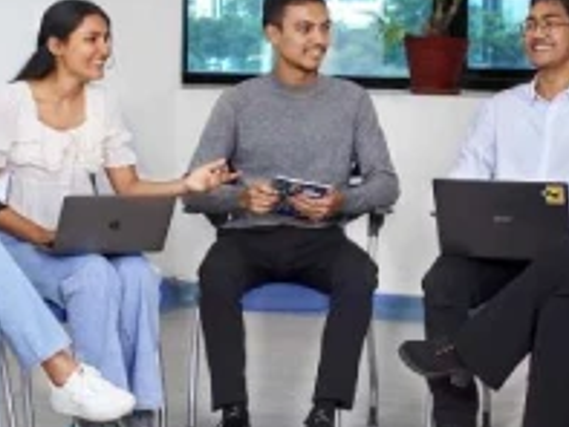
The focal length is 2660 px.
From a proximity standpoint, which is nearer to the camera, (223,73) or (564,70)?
(564,70)

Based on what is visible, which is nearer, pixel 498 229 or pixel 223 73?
pixel 498 229

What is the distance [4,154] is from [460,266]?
118cm

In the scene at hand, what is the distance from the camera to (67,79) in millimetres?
6682

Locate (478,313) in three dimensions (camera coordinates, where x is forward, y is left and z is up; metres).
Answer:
(6.34, -0.46, -0.24)

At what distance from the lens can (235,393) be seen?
21.8 feet

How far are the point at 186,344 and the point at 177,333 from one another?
25 centimetres

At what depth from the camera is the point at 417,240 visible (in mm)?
9354

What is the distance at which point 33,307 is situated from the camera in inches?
242

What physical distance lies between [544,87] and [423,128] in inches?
93.4

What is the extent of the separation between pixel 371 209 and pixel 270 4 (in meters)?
0.60

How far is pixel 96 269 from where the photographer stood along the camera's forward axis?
640 cm

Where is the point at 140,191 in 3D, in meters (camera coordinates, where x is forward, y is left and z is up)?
(6.80, 0.37, 0.06)

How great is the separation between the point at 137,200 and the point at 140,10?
2662 millimetres

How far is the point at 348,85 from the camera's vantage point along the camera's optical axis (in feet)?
23.1

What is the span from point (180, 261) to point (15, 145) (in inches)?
116

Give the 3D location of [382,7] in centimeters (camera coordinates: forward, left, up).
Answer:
(964, -36, 75)

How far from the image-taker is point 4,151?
6.67m

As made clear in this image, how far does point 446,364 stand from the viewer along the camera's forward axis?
21.0 feet

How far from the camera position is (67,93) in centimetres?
672
